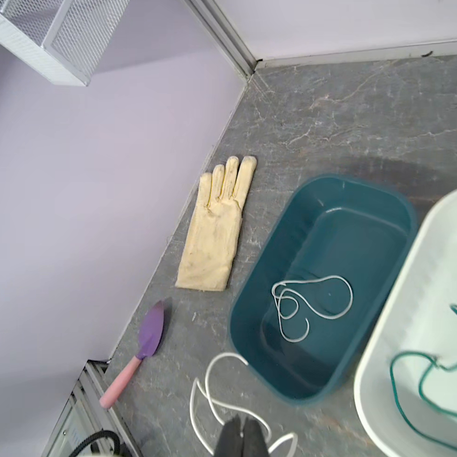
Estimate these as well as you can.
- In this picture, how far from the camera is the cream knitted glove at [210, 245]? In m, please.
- Approx. 0.57 metres.
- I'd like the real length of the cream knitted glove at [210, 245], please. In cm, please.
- Approx. 24 centimetres.
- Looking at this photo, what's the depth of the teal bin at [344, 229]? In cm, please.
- Approx. 42 centimetres.
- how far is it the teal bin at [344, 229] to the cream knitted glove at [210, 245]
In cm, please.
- Approx. 24 centimetres.
